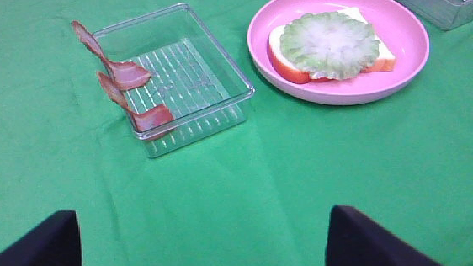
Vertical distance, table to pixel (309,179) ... 0 millimetres.
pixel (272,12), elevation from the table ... 24 millimetres.
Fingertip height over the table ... 244 millimetres.
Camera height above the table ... 356 millimetres.
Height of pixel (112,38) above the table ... 33 millimetres.
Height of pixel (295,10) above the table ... 15 millimetres.
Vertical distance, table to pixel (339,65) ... 25 millimetres.
